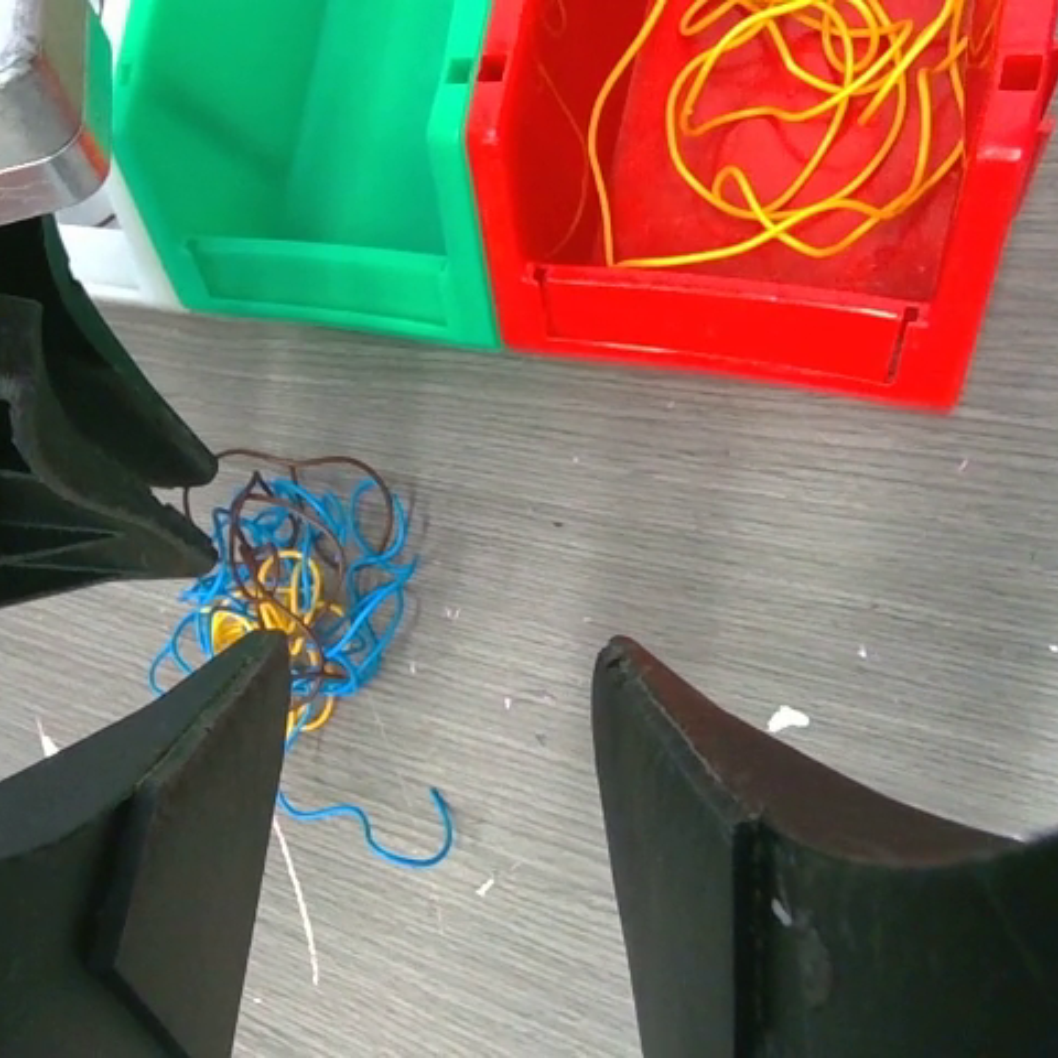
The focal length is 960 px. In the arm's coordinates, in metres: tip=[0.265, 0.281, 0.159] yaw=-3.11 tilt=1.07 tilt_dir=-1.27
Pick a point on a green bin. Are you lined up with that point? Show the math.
Green bin: at (289, 133)
Spot straight below the gripper: (660, 663)
Gap right in the image ≈ -0.123 m
Gap up in the image ≈ 0.188 m
Image right, in the arm's axes = (cos(yaw), sin(yaw)) = (cos(-3.11), sin(-3.11)) = (-1.000, -0.032)
Image up, in the arm's axes = (-sin(yaw), cos(yaw)) = (0.032, -1.000)
Move = gap right × image right + gap up × image up = -0.123 × (-1.000, -0.032) + 0.188 × (0.032, -1.000) = (0.129, -0.184) m
Goal = tip + move = (0.265, 0.281) + (0.129, -0.184) = (0.394, 0.097) m
Length of the move = √(0.129² + (-0.184)²) = 0.225 m
Lined up (within 0.02 m)? 0.225 ≥ 0.02, so no
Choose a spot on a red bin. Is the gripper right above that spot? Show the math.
Red bin: at (730, 331)
Spot straight below the gripper: (660, 663)
Gap right in the image ≈ 0.031 m
Gap up in the image ≈ 0.082 m
Image right, in the arm's axes = (cos(yaw), sin(yaw)) = (cos(-3.11), sin(-3.11)) = (-1.000, -0.032)
Image up, in the arm's axes = (-sin(yaw), cos(yaw)) = (0.032, -1.000)
Move = gap right × image right + gap up × image up = 0.031 × (-1.000, -0.032) + 0.082 × (0.032, -1.000) = (-0.028, -0.083) m
Goal = tip + move = (0.265, 0.281) + (-0.028, -0.083) = (0.237, 0.198) m
Length of the move = √((-0.028)² + (-0.083)²) = 0.088 m
Lined up (within 0.02 m)? 0.088 ≥ 0.02, so no
